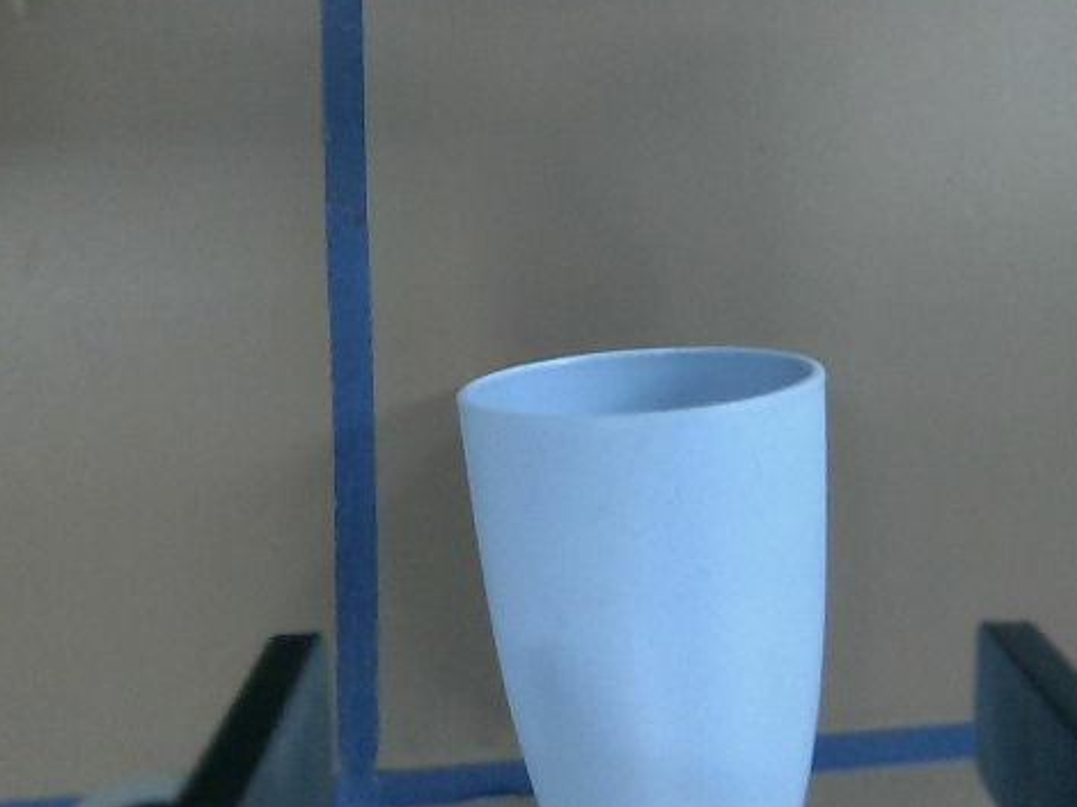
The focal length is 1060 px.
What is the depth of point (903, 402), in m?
0.288
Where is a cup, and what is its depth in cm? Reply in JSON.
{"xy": [649, 482], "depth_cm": 20.3}
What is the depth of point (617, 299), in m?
0.277
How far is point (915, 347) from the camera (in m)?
0.289
